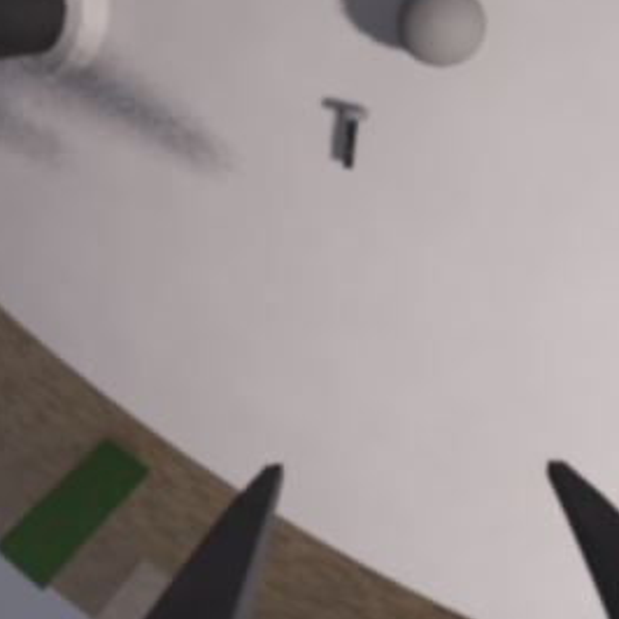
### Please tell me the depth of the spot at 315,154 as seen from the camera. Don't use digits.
Eleven inches.

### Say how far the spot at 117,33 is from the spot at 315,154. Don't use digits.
Six inches.

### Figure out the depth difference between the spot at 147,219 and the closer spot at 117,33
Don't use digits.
Two inches.

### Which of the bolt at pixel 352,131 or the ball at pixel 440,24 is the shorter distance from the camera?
The ball.

